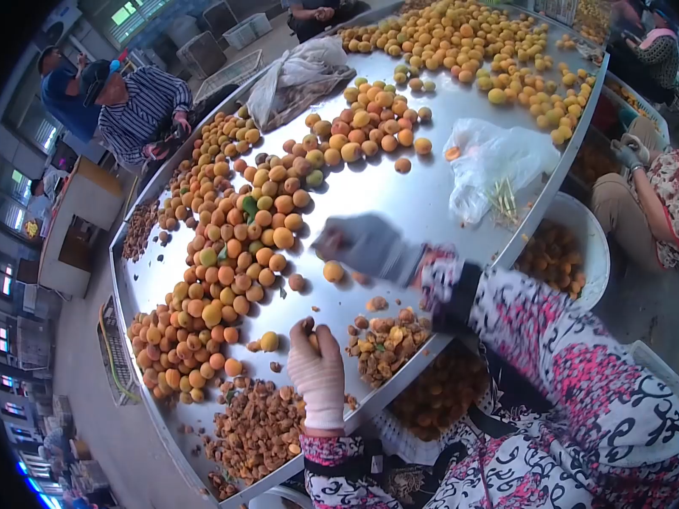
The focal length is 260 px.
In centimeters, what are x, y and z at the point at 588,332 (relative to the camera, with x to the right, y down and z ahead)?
(24.0, 7.5, 15.6)

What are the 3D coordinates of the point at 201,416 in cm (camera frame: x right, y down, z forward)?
(-35.5, 39.6, 48.8)

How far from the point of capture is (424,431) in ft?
2.07

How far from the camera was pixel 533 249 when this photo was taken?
54.8cm

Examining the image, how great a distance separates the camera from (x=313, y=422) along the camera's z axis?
292 millimetres

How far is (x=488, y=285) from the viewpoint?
0.24 metres

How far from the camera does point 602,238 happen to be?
0.38 metres

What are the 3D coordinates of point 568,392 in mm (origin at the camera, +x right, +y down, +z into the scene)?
(203, 125, 139)

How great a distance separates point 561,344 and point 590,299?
41.2 cm

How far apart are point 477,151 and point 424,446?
806 mm

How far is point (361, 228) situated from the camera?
282 millimetres

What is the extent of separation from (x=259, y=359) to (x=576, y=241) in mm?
825

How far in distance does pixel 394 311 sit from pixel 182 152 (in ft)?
3.05

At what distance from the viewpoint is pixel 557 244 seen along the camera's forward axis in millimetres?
516

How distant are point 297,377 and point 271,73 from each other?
0.88 metres

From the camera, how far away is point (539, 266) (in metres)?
0.53

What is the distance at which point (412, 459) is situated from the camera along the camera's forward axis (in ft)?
1.58

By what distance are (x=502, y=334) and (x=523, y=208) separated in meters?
0.32
